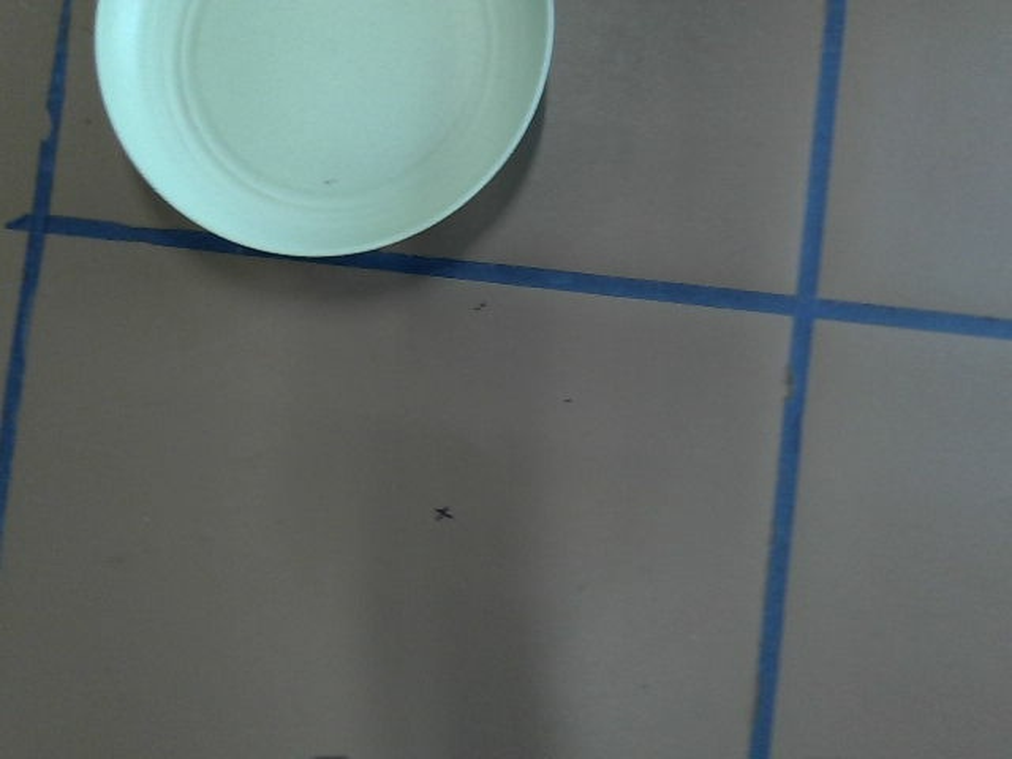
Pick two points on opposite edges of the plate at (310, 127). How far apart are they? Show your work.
True span ~ 20.4 cm
Opposite edges: (114, 128), (525, 128)
Apparent span = 525 - 114 = 411 px
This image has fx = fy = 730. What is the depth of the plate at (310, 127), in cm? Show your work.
Distance = focal length * true span / apparent span = 730 * 20.4 / 411 = 36.2 cm
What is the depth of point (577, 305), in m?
0.372
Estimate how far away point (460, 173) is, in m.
0.359
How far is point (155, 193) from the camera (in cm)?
39.1
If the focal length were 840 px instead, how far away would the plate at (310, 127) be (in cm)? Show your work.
Distance = focal length * true span / apparent span = 840 * 20.4 / 411 = 41.7 cm
